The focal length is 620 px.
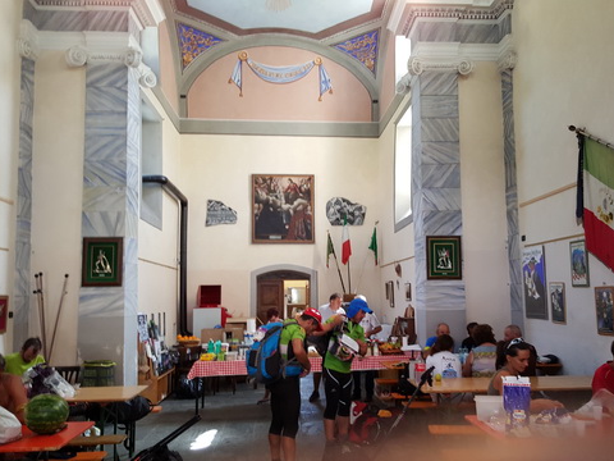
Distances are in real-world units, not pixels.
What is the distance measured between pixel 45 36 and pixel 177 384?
678cm

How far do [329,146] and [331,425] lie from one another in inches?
400

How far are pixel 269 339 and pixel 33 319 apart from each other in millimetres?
5231

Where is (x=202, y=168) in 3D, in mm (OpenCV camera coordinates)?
(-2658, -1590, 16048)

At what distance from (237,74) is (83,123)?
22.4 ft

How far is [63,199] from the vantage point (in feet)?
32.8

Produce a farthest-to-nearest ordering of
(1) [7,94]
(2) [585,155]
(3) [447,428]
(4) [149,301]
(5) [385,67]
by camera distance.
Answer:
(5) [385,67]
(4) [149,301]
(1) [7,94]
(2) [585,155]
(3) [447,428]

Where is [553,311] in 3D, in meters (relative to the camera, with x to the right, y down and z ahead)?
(3.61, 1.19, 8.85)

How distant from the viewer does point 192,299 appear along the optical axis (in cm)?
1566

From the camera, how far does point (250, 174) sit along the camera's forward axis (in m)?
16.1

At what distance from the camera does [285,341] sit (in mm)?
6088

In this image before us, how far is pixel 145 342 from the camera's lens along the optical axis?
11.0 m

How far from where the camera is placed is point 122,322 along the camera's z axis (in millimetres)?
9735

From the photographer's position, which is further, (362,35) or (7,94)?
(362,35)

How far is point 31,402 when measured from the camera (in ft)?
15.9

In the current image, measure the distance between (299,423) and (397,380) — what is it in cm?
159

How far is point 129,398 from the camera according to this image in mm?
6737

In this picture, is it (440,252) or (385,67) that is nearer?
(440,252)

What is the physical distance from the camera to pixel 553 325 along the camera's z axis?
29.2 feet

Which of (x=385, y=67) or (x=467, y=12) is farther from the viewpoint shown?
(x=385, y=67)

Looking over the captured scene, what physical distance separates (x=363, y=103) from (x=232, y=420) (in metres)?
9.79

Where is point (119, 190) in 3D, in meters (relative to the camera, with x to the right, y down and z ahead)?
(-2.94, -0.64, 9.95)

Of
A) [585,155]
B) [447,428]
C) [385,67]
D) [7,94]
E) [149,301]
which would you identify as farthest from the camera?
[385,67]
